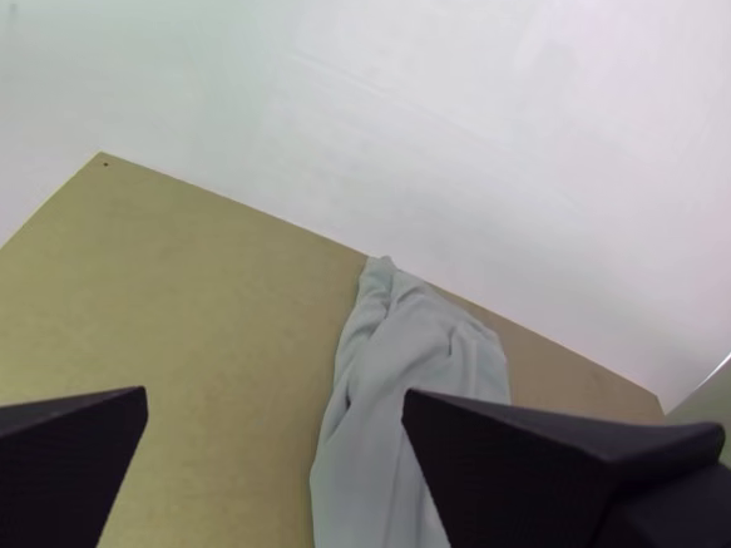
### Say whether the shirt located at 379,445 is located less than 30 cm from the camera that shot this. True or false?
false

